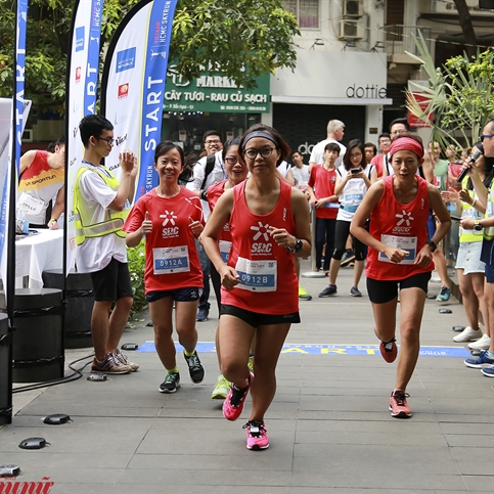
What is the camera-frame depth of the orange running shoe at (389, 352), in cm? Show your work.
Opposite edges: (391, 338), (391, 363)
Actual span across the line of sight ≈ 17.8 cm
Span in the image = 363 − 338 = 25 px
Focal length ≈ 980 px
Depth = focal length × actual span / span in the image = 980 × 17.8 / 25 = 697.8 cm
